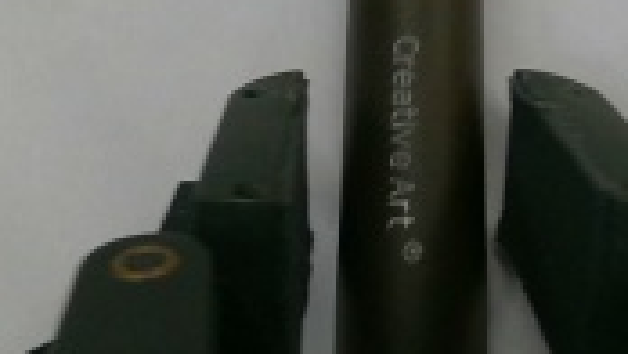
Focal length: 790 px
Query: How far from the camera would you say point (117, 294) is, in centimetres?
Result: Roughly 6.8 centimetres.
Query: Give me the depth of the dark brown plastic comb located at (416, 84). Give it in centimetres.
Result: Roughly 9.0 centimetres.
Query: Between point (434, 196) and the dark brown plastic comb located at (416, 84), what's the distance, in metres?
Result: Close to 0.013 metres.
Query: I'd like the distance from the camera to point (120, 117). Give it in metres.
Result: Its depth is about 0.129 metres.
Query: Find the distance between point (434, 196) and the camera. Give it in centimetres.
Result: 8.7 centimetres, roughly.
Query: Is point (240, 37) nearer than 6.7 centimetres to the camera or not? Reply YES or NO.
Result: NO.
